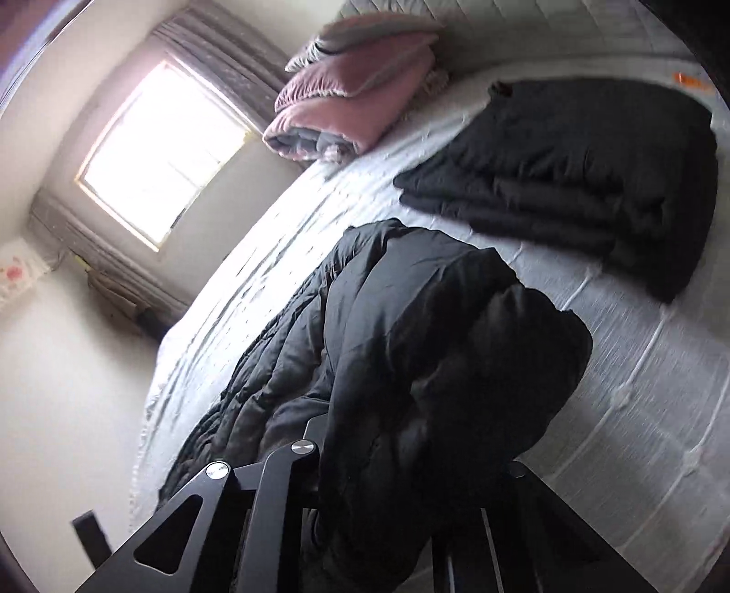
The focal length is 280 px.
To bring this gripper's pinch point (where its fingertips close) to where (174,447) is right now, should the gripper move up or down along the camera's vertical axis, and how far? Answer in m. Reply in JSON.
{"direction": "down", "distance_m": 0.271}

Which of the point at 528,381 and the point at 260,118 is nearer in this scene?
the point at 528,381

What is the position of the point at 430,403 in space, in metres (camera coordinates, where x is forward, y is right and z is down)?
(0.066, 0.016, 0.021)

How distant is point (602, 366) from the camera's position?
0.13m

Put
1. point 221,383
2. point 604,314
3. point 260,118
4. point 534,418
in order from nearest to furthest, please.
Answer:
point 534,418 < point 604,314 < point 221,383 < point 260,118

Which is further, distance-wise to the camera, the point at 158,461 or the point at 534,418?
the point at 158,461

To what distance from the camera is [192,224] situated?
1987 millimetres

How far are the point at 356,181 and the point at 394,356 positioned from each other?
63.8cm

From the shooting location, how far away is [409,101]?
2.382ft

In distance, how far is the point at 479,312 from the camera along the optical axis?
70 mm

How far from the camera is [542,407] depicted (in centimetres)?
6.2

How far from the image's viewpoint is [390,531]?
60mm

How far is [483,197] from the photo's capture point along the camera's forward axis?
212mm

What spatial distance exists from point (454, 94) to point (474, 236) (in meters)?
0.67

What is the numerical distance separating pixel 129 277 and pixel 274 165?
5.236ft

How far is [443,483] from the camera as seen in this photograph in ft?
0.20

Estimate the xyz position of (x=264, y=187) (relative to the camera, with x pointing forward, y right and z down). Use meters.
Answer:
(2.137, -0.879, -1.127)

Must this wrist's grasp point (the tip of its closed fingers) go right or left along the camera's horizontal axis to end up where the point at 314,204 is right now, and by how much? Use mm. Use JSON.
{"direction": "left", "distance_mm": 147}

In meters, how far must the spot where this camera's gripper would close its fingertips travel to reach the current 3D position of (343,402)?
0.06

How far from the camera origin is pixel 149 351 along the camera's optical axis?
1898 mm

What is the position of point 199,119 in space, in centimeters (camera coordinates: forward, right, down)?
(173.8, -151.9, -180.0)

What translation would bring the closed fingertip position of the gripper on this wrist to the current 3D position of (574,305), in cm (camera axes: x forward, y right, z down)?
(3.0, 14.5, -4.6)

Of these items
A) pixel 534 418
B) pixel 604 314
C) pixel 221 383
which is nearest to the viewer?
pixel 534 418

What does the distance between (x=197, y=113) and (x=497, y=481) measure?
2.97 meters

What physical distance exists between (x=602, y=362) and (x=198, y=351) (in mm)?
866
